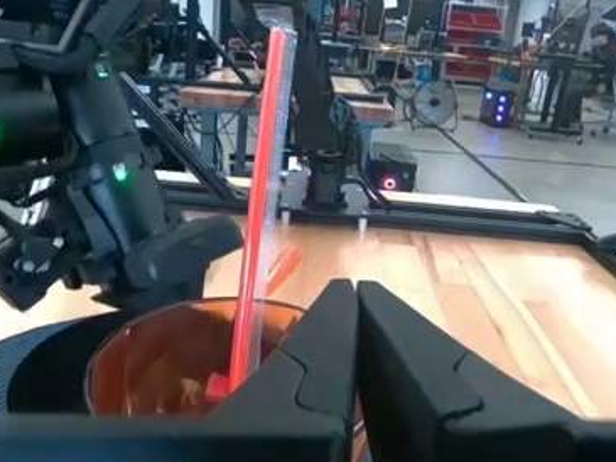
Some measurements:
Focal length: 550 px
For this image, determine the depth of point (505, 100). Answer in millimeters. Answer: 4837 millimeters
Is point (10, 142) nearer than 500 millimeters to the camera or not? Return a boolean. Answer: True
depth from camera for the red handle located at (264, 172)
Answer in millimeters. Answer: 222 millimeters
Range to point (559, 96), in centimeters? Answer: 482.6 centimeters
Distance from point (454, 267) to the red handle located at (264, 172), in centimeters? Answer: 52.2 centimeters
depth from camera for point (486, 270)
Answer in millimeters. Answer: 702 millimeters
